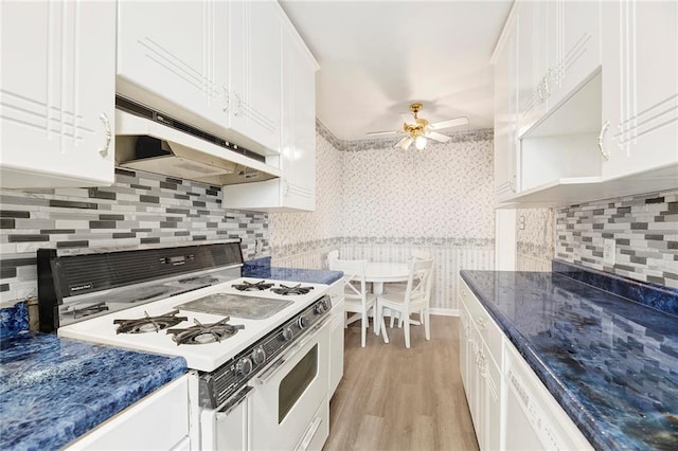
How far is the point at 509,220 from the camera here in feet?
12.0

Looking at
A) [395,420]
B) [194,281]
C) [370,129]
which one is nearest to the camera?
[194,281]

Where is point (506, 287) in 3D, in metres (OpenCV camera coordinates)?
(0.88, 0.32, 1.54)

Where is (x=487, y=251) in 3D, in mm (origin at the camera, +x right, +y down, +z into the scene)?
(1905, 332, 3758)

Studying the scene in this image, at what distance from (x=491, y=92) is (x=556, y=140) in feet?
4.60

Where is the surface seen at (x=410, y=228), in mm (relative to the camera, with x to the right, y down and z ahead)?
(983, 36, 4035)

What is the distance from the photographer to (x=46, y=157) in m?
0.67

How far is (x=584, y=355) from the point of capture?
0.76 metres

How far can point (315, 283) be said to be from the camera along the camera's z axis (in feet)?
5.54

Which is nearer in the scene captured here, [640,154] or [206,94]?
[640,154]

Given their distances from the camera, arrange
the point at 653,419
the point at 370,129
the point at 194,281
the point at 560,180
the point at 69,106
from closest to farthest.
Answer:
the point at 653,419, the point at 69,106, the point at 560,180, the point at 194,281, the point at 370,129

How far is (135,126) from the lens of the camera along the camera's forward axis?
87cm

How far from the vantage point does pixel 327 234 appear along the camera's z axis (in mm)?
3842

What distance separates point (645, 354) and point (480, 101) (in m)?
2.66

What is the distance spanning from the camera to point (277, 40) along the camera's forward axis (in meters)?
1.65

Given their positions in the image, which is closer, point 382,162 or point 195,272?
point 195,272

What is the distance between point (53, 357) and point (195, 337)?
32cm

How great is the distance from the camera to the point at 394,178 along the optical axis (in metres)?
4.09

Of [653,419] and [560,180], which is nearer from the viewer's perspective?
[653,419]

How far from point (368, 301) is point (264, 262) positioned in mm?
1214

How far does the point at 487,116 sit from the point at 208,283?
3.30 meters

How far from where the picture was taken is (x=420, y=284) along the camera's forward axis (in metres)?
3.01

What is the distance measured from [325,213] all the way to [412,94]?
170 centimetres
